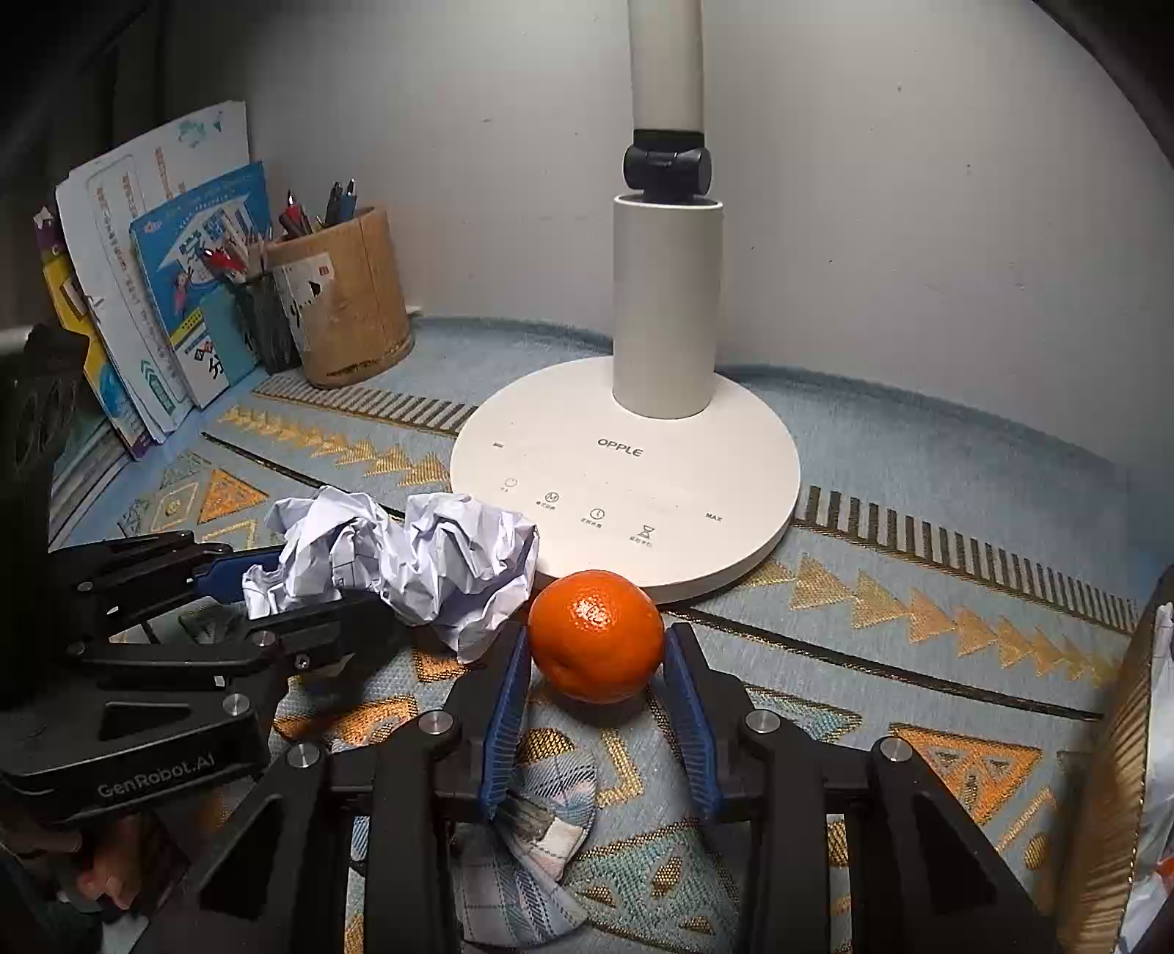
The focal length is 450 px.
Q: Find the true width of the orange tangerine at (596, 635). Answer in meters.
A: My estimate is 0.036 metres.
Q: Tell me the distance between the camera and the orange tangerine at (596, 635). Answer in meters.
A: Somewhere near 0.108 metres.
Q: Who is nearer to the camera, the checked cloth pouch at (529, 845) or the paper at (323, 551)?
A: It's the checked cloth pouch.
